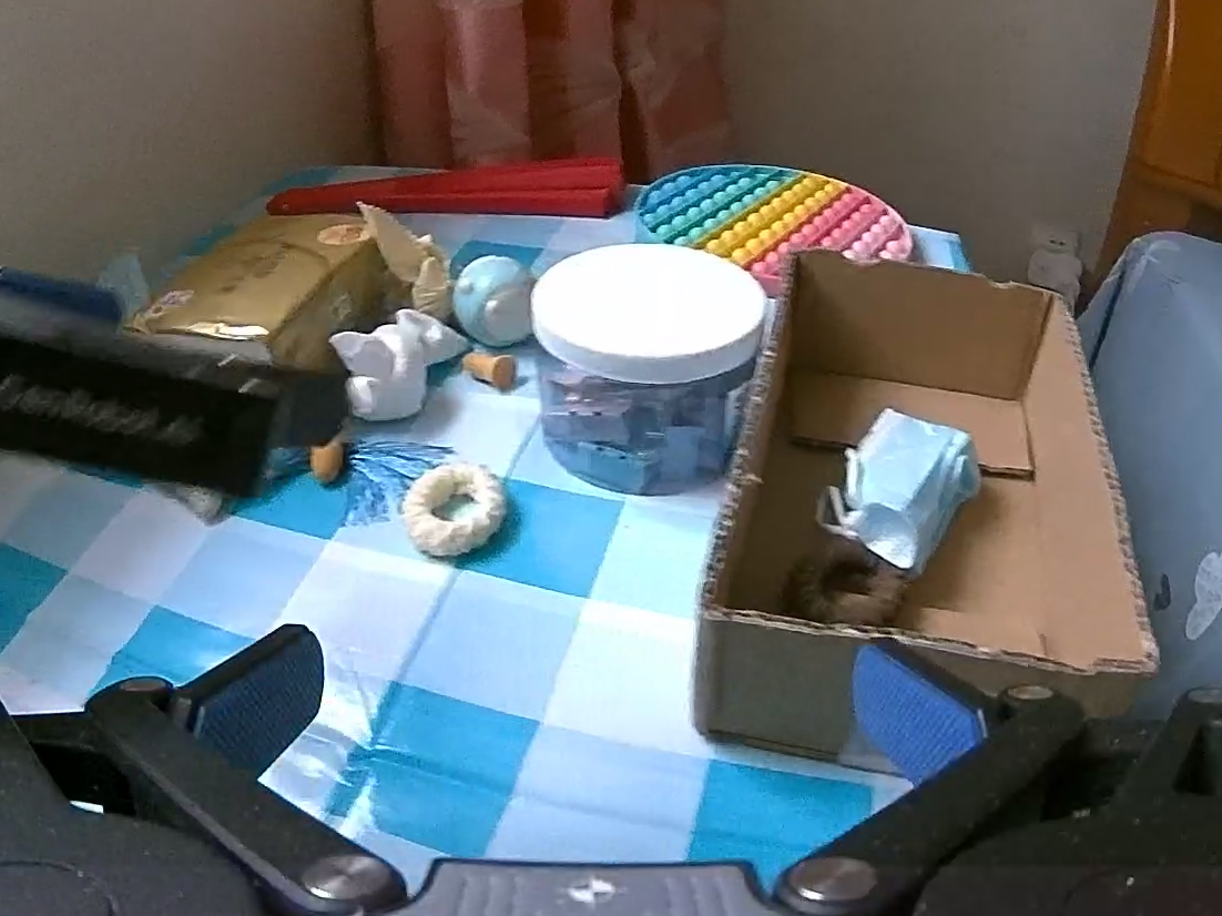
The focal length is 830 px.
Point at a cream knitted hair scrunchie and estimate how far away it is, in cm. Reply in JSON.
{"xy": [438, 535], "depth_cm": 31.9}
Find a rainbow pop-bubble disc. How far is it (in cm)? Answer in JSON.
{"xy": [740, 214], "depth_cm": 56.0}
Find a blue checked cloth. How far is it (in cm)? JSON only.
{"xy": [506, 700], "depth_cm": 27.2}
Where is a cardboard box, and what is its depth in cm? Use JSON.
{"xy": [1029, 589], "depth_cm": 29.7}
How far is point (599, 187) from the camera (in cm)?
58.2
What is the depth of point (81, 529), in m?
0.333
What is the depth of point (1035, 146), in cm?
109.3
